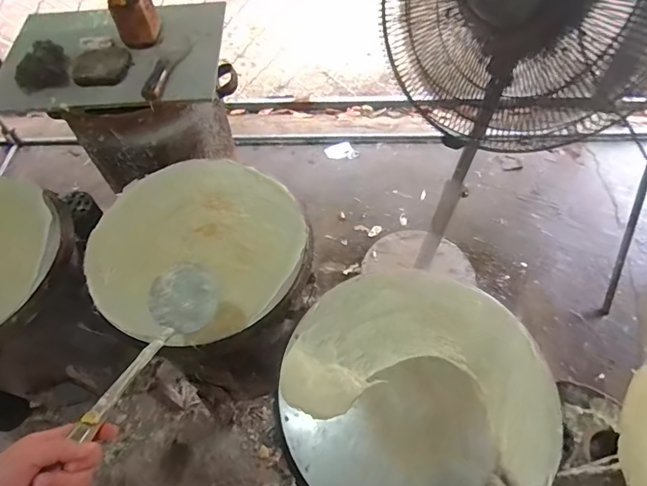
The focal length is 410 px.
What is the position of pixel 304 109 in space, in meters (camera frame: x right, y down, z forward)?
(-0.113, -0.742, 2.360)

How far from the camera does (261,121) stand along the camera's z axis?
2183 mm

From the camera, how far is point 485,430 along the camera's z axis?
0.556 metres

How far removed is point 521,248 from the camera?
1.696m

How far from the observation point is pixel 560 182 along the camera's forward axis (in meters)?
2.025

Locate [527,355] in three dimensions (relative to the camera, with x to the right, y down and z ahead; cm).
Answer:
(30.1, 16.8, 62.3)

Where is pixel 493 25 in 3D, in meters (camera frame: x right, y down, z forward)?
(0.274, -0.350, 0.706)

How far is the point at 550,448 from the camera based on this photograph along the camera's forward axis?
551mm

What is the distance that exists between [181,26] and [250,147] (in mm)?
1076

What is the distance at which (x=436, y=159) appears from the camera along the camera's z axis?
1.956 m

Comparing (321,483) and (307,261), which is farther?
(307,261)

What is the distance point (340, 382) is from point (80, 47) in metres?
0.938

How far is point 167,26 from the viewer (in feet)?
3.098

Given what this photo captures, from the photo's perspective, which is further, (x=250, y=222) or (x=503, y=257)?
(x=503, y=257)

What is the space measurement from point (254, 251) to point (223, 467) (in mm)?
815

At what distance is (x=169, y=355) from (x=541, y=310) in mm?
1435

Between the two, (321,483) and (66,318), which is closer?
(321,483)

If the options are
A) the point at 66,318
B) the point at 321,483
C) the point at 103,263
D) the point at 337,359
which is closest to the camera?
the point at 321,483

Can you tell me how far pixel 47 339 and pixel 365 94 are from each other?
2.087 m

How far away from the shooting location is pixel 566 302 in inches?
61.88

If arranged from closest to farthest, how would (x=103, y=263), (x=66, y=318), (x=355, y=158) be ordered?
(x=103, y=263) < (x=66, y=318) < (x=355, y=158)

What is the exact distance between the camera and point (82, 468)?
34.7 centimetres

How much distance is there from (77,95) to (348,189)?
3.933 feet
